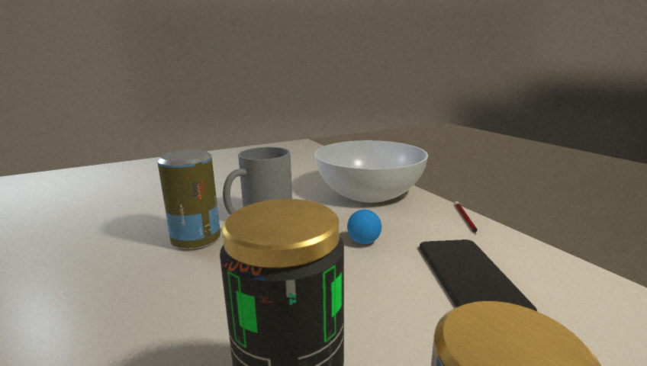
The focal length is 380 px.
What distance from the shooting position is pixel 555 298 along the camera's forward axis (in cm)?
39.2

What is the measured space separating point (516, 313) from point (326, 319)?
10.8 centimetres

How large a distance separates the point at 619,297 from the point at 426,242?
0.20 metres

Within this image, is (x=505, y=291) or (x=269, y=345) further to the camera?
(x=505, y=291)

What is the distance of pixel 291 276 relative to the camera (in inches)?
8.54

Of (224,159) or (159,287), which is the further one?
(224,159)

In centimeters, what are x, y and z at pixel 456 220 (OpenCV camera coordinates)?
(20.1, 5.7, 57.4)

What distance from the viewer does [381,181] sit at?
58.2 cm

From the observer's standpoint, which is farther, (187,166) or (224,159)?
(224,159)

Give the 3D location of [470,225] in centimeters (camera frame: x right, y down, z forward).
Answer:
(21.1, 6.1, 54.6)

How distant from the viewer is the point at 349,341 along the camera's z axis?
0.34 metres

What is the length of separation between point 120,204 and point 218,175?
0.664 ft

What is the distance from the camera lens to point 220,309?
0.38 metres

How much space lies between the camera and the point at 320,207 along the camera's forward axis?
26.5cm

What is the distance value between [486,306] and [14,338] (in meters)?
0.40

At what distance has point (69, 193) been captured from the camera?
71.3cm

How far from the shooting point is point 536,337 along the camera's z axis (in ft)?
0.61
